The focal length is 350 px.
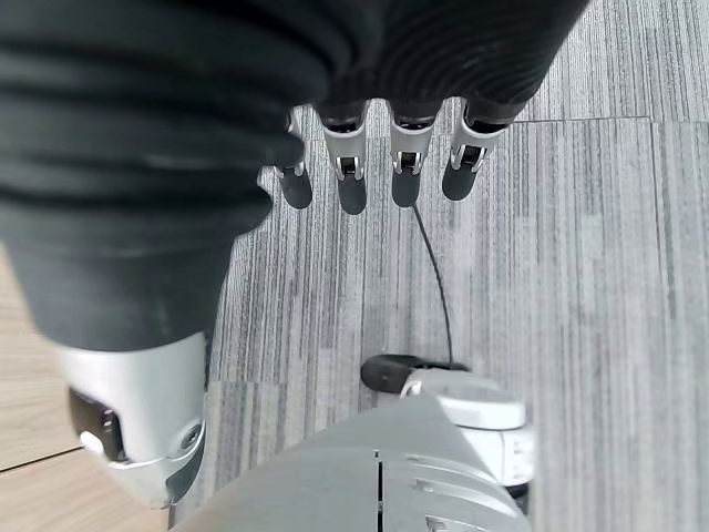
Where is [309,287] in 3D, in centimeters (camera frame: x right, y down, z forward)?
(-5.0, 0.9, 62.9)

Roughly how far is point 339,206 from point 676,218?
1.789 ft

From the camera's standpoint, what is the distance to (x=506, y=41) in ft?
0.20

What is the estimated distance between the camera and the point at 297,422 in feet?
1.97

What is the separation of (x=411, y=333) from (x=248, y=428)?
0.33 m

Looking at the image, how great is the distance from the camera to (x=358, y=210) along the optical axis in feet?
0.64

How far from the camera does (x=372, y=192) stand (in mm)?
635

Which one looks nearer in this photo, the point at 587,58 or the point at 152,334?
the point at 152,334

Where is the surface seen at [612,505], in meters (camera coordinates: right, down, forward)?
(0.409, 0.333, 0.517)

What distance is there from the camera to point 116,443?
0.08 metres

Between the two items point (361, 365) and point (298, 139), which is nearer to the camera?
point (298, 139)

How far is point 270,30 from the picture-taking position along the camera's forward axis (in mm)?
45

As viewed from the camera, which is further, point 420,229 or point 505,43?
point 420,229

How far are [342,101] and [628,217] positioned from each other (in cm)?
68.2

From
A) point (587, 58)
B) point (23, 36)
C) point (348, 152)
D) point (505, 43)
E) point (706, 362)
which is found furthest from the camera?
point (587, 58)

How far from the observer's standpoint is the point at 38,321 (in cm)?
6.0

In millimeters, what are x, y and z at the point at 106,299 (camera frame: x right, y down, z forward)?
(-36, 3, 55)

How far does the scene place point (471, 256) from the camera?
0.59 metres

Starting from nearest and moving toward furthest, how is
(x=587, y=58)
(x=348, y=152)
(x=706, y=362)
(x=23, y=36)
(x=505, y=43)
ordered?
(x=23, y=36) < (x=505, y=43) < (x=348, y=152) < (x=706, y=362) < (x=587, y=58)

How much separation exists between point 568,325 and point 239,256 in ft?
1.87

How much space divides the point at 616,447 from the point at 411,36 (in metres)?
0.69

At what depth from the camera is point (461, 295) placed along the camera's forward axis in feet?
1.93

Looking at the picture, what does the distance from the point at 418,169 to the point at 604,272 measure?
0.56 m
